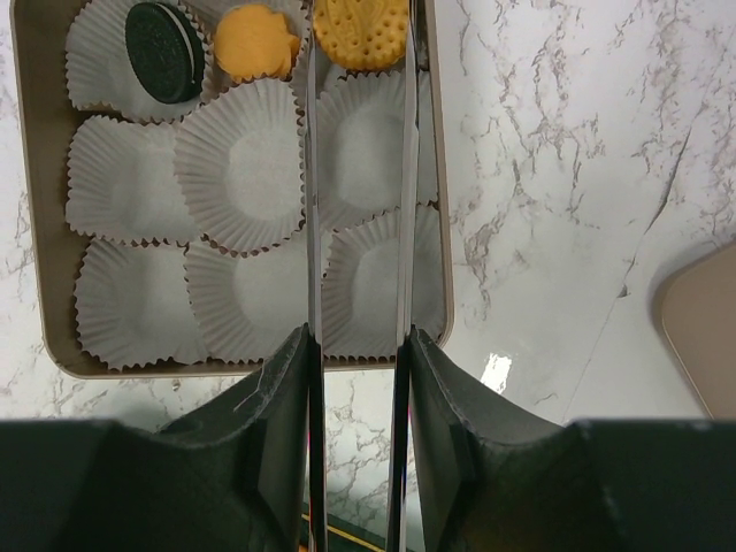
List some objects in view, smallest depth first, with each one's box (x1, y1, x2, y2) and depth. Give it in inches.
- beige plastic object: [659, 245, 736, 419], 8.3 in
- brown tray: [10, 0, 454, 378], 8.3 in
- black sandwich cookie: [125, 2, 205, 105], 8.6 in
- white paper baking cup: [317, 72, 438, 229], 8.7 in
- white paper baking cup: [175, 79, 304, 253], 8.9 in
- white paper baking cup: [322, 206, 445, 359], 9.1 in
- white paper baking cup: [66, 0, 214, 122], 9.5 in
- white paper baking cup: [186, 232, 308, 362], 9.6 in
- white paper baking cup: [75, 239, 207, 369], 9.8 in
- white paper baking cup: [66, 116, 199, 245], 10.0 in

